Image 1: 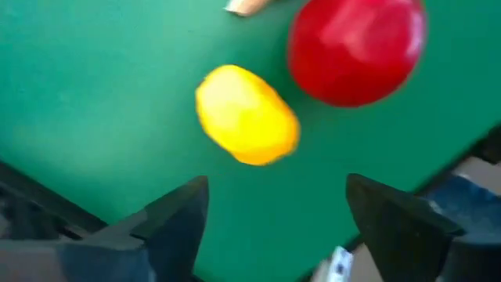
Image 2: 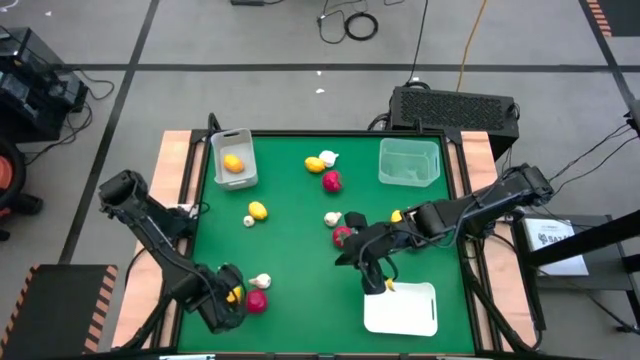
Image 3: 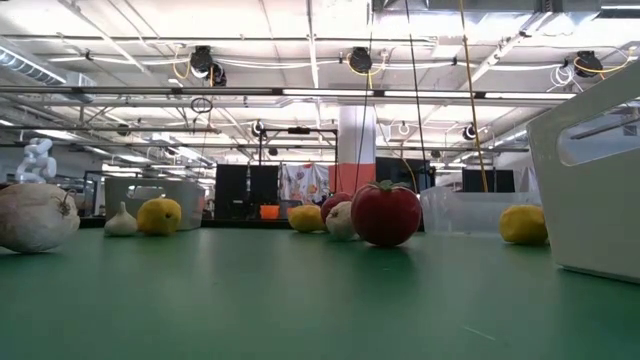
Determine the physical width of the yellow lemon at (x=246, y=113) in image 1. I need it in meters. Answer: roughly 0.048 m
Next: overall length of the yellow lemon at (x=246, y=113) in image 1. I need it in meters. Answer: My estimate is 0.070 m.
